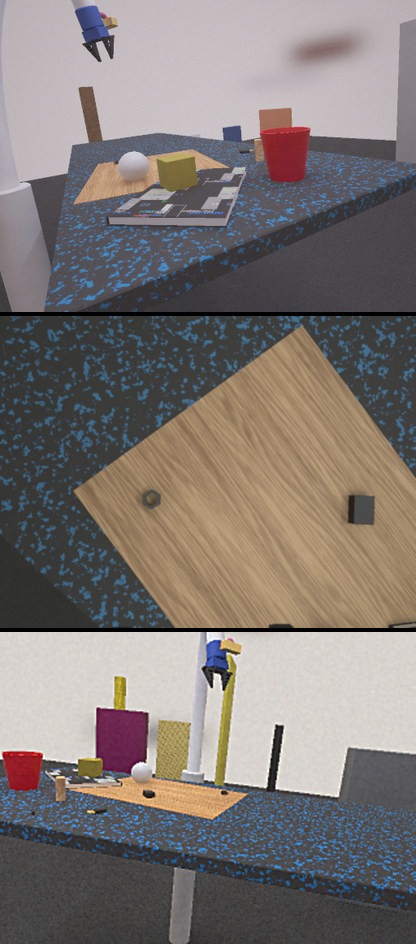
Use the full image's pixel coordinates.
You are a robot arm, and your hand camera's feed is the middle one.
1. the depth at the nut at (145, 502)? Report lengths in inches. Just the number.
15.1
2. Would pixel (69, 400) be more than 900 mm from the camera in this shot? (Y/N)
N.
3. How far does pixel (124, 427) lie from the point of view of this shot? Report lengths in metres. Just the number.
0.397
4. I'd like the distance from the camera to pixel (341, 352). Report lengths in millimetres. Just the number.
416
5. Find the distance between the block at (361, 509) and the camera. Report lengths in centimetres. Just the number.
39.2
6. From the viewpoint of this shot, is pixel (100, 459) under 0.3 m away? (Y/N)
N.
